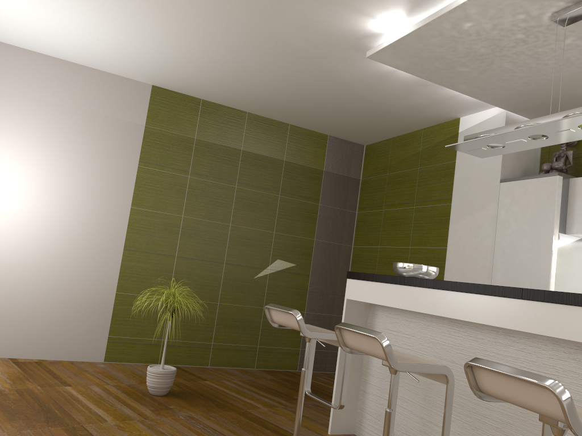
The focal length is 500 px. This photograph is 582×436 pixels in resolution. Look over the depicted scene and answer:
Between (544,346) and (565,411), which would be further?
(544,346)

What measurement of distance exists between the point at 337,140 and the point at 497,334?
376 centimetres

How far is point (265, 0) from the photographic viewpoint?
3.21 m

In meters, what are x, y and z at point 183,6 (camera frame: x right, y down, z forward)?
(-0.73, -1.44, 3.43)

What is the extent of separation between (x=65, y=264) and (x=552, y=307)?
4054 mm

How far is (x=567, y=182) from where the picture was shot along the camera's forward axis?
382 cm

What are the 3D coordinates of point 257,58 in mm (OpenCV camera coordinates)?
(-275, -1301, 4099)

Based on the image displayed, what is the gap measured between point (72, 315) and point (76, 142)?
5.32 feet

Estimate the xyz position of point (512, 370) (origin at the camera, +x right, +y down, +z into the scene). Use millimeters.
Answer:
(683, 473, 1555)

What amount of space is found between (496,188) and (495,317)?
2.13 metres

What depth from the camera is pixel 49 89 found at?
4.66m

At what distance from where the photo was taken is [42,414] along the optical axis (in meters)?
3.10

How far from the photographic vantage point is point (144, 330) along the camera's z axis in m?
4.94

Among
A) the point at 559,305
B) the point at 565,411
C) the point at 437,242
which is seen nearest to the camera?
the point at 565,411

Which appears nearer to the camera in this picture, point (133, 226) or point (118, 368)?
point (118, 368)

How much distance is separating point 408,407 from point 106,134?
3.64 meters

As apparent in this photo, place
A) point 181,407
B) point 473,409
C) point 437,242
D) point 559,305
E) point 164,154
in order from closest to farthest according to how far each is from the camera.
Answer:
point 559,305 < point 473,409 < point 181,407 < point 437,242 < point 164,154

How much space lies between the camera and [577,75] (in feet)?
11.3

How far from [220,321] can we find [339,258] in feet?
5.27

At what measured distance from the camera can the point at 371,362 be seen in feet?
11.6

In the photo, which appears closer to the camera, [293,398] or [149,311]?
[293,398]

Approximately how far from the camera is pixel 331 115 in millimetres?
5258

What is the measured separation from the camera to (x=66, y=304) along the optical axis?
464 centimetres
